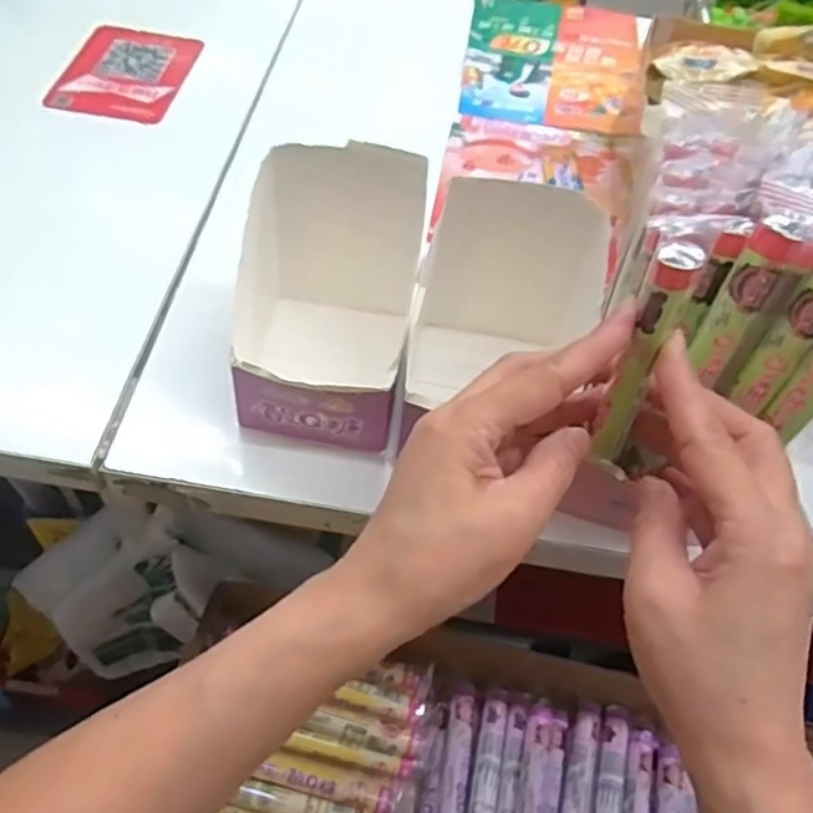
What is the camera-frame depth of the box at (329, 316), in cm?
39.5
